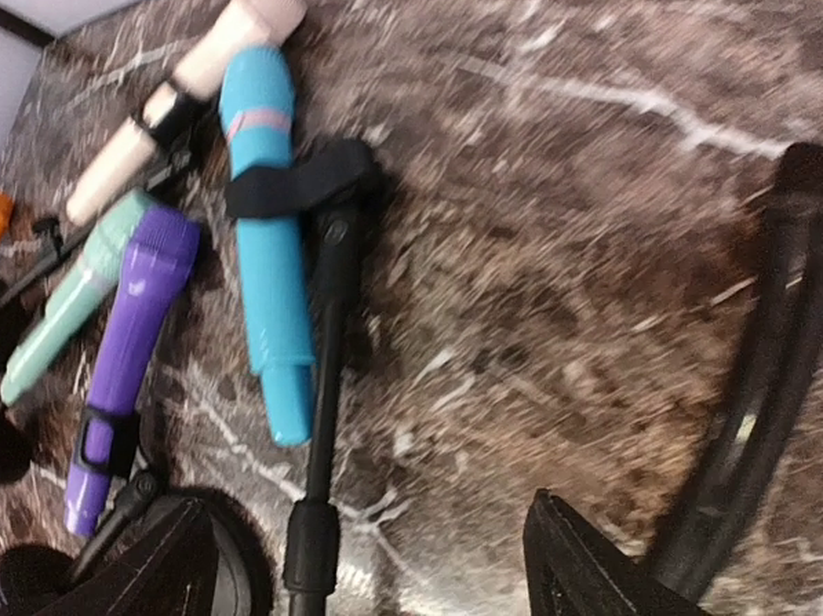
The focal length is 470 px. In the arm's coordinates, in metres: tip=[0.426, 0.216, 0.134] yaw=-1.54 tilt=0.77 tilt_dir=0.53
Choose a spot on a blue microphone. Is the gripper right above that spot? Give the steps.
Blue microphone: pixel (258, 99)
Where the gripper would land: (485, 451)
Error right in the image: about -0.107 m
Error up in the image: about 0.186 m
Image right, in the arm's axes = (cos(yaw), sin(yaw)) = (cos(-1.54), sin(-1.54)) = (0.031, -1.000)
Image up, in the arm's axes = (-sin(yaw), cos(yaw)) = (1.000, 0.031)
Move = error right * image right + error up * image up = -0.107 * (0.031, -1.000) + 0.186 * (1.000, 0.031) = (0.183, 0.113) m
New position = tip + move = (0.426, 0.216) + (0.183, 0.113) = (0.609, 0.329) m
Length of the move = sqrt(0.183^2 + 0.113^2) = 0.215 m
Lined up (within 0.02 m)? 0.215 >= 0.02, so no
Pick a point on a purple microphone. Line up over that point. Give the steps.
Purple microphone: pixel (163, 250)
Where the gripper would land: (485, 451)
Error right in the image: about -0.176 m
Error up in the image: about 0.108 m
Image right, in the arm's axes = (cos(yaw), sin(yaw)) = (cos(-1.54), sin(-1.54)) = (0.031, -1.000)
Image up, in the arm's axes = (-sin(yaw), cos(yaw)) = (1.000, 0.031)
Move = error right * image right + error up * image up = -0.176 * (0.031, -1.000) + 0.108 * (1.000, 0.031) = (0.103, 0.179) m
New position = tip + move = (0.426, 0.216) + (0.103, 0.179) = (0.529, 0.395) m
Length of the move = sqrt(0.103^2 + 0.179^2) = 0.207 m
Lined up to begin with (within 0.02 m)? 0.207 >= 0.02, so no
